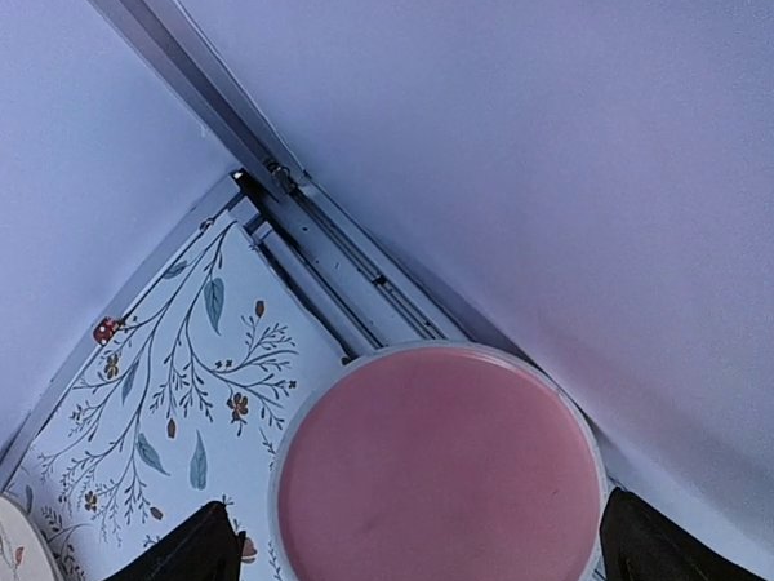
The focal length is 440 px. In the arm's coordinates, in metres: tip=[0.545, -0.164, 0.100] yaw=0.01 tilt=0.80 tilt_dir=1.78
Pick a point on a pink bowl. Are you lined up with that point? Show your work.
Pink bowl: at (439, 480)
Spot straight below the gripper: (450, 502)
Gap right in the image ≈ -0.004 m
Gap up in the image ≈ 0.008 m
Image right, in the arm's axes = (cos(yaw), sin(yaw)) = (cos(0.01), sin(0.01)) = (1.000, 0.010)
Image up, in the arm's axes = (-sin(yaw), cos(yaw)) = (-0.010, 1.000)
Move = gap right × image right + gap up × image up = -0.004 × (1.000, 0.010) + 0.008 × (-0.010, 1.000) = (-0.004, 0.008) m
Target = tip + move = (0.545, -0.164) + (-0.004, 0.008) = (0.541, -0.156) m
Distance to move = √((-0.004)² + 0.008²) = 0.009 m
Lined up (within 0.02 m)? 0.009 < 0.02, so yes
